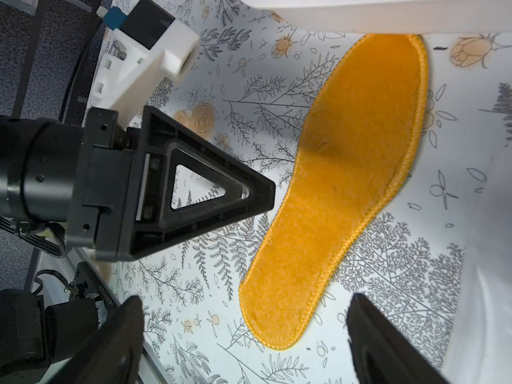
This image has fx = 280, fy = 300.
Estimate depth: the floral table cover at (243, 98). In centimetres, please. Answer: It's 27.5 cm away.
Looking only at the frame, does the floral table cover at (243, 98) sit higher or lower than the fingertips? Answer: In the frame, the floral table cover at (243, 98) appears higher than the fingertips.
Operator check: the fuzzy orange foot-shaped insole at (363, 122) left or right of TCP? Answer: Right for the fuzzy orange foot-shaped insole at (363, 122).
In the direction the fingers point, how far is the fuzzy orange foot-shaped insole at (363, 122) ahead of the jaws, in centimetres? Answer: 11.9 cm in the pointing direction.
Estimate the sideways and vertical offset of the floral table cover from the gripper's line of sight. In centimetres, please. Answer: Move the gripper 0.1 cm to the left and 1.0 cm up.
